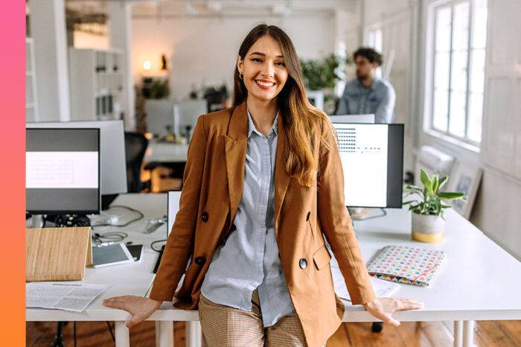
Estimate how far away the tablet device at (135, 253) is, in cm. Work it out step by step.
Opposite edges: (135, 244), (135, 261)
True size ≈ 6.5 cm
Size in pixels = 261 - 244 = 17 px
Focal length ≈ 550 px
Distance from the camera = focal length * true size / size in pixels = 550 * 6.5 / 17 = 210.3 cm
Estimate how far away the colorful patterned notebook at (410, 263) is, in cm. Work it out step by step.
Opposite edges: (370, 259), (439, 269)
True size ≈ 23.9 cm
Size in pixels = sqrt((439 - 370)^2 + (269 - 259)^2) = 70 px
Distance from the camera = focal length * true size / size in pixels = 550 * 23.9 / 70 = 187.8 cm
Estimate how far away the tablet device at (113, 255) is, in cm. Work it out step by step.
Opposite edges: (92, 264), (133, 258)
True size ≈ 15.5 cm
Size in pixels = sqrt((133 - 92)^2 + (264 - 258)^2) = 41 px
Distance from the camera = focal length * true size / size in pixels = 550 * 15.5 / 41 = 207.9 cm
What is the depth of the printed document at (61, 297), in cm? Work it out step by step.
Opposite edges: (25, 290), (105, 290)
True size ≈ 24.2 cm
Size in pixels = 105 - 25 = 80 px
Distance from the camera = focal length * true size / size in pixels = 550 * 24.2 / 80 = 166.4 cm
